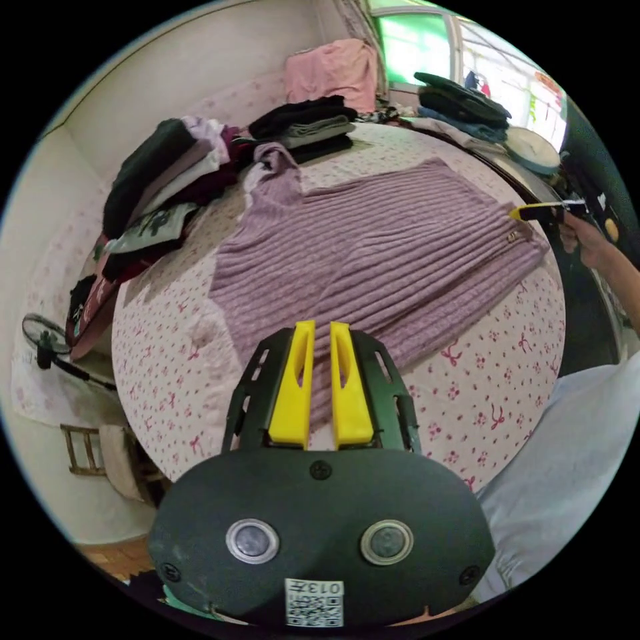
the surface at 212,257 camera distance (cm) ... 30
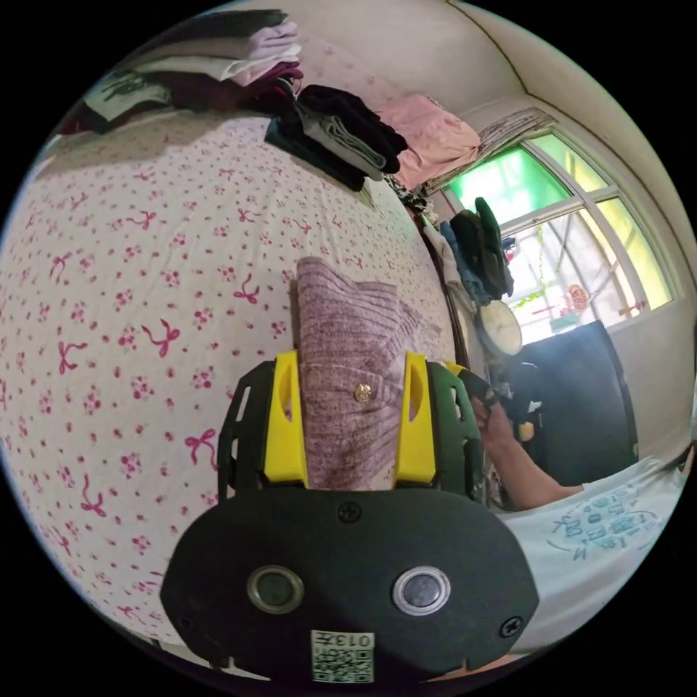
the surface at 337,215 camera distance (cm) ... 30
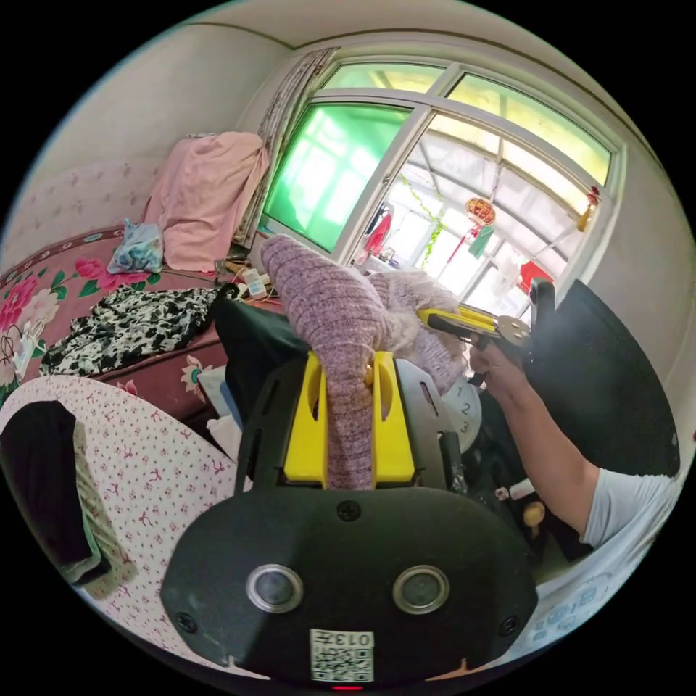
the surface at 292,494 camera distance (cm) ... 5
